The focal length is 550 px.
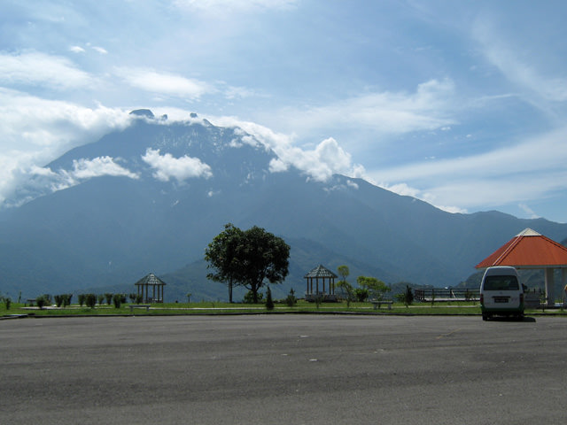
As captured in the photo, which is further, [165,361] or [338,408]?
[165,361]

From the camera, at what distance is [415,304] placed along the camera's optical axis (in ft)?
144

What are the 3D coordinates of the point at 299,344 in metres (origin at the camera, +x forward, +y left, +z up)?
(13.59, -0.40, -3.26)

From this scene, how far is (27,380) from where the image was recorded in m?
9.17

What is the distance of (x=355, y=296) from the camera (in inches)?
2105

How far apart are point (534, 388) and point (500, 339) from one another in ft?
21.2

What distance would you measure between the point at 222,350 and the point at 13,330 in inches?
390

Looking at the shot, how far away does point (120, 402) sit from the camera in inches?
303

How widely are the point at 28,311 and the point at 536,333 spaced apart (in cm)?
2769

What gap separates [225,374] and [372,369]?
2.66 metres

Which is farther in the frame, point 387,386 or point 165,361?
point 165,361

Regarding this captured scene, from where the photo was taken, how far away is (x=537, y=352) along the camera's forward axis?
40.2 ft

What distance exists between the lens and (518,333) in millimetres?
16531

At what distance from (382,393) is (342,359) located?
3.00 m

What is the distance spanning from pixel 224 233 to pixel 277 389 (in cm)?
5478

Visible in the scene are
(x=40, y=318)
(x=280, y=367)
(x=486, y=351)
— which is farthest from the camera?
(x=40, y=318)

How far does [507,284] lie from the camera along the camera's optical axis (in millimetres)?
22531

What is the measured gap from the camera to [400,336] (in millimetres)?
15273

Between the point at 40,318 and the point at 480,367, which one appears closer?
the point at 480,367

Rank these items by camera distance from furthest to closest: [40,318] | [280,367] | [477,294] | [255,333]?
[477,294] > [40,318] > [255,333] > [280,367]

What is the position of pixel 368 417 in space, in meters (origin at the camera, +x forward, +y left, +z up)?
(6.95, -1.06, -2.58)

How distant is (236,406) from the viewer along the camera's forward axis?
7.45 m

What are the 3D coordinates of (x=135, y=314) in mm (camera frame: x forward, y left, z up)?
(28188, 7517, -5215)
